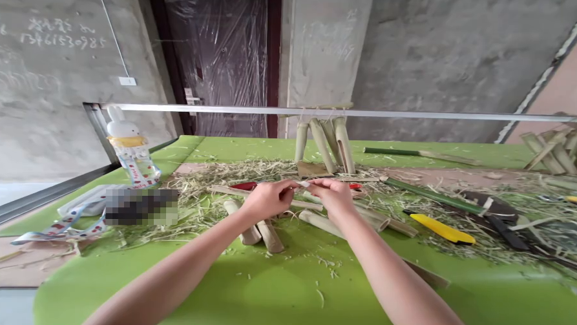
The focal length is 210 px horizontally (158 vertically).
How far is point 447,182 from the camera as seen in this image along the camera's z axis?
71.1 centimetres

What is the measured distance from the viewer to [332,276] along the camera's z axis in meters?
0.28

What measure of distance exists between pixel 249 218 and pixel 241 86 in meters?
2.06

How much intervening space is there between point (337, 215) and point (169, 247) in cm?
29.4

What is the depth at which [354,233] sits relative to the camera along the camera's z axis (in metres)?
0.29

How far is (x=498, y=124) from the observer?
111.00 inches

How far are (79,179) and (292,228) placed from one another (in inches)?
29.81

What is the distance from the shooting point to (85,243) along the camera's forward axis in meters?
0.34

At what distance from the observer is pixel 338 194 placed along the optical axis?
327 mm

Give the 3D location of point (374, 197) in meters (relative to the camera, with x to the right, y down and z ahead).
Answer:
(0.239, 0.129, 0.567)

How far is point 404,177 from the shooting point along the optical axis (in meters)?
0.75

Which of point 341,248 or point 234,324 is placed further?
point 341,248

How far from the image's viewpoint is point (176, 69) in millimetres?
1854

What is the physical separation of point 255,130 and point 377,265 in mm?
2123

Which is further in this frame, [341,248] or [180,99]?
[180,99]

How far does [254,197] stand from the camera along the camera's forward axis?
323mm

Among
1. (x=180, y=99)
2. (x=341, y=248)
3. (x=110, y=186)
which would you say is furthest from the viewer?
(x=180, y=99)

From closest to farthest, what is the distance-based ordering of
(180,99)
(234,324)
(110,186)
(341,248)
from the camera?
1. (234,324)
2. (341,248)
3. (110,186)
4. (180,99)

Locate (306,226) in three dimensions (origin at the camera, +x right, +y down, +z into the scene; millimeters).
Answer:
(36, 174, 401)

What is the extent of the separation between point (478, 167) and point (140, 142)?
129.1cm

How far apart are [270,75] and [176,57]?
77.3cm

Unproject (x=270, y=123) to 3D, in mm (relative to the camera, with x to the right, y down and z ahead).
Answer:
(-172, -489, 2063)
